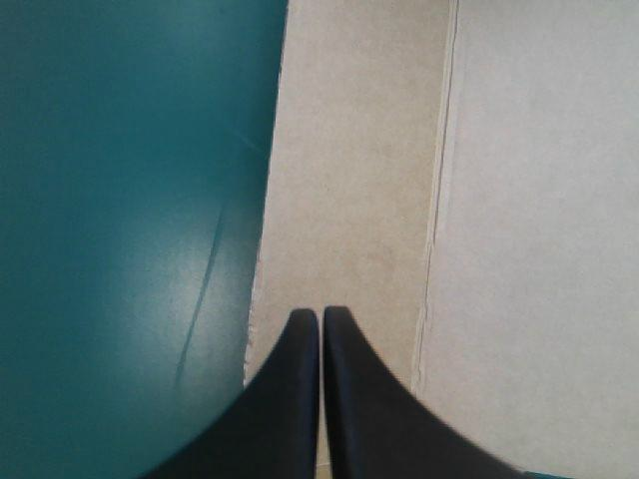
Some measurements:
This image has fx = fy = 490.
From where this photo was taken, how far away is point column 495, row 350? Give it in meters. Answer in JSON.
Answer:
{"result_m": 0.260}
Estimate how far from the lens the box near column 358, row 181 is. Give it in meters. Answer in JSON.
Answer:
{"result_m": 0.263}
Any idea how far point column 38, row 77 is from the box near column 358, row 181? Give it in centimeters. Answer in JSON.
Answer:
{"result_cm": 20.8}
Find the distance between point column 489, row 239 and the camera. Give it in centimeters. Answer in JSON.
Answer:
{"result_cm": 26.3}
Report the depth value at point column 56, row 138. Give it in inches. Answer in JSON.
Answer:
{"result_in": 11.8}
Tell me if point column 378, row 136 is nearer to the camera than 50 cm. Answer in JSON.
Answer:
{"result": true}
